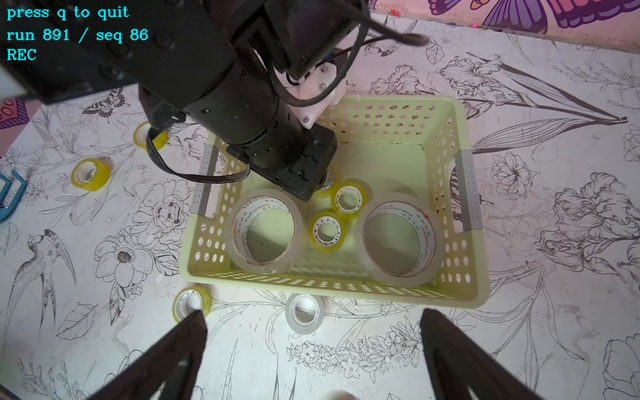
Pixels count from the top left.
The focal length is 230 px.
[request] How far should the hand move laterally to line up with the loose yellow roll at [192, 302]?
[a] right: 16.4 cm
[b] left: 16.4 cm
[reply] b
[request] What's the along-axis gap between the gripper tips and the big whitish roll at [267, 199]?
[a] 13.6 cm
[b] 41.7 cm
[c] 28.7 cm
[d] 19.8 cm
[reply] d
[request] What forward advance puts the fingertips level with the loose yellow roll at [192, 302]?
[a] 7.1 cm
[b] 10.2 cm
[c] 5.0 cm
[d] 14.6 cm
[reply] d
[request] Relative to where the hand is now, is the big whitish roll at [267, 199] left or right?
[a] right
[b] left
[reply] b
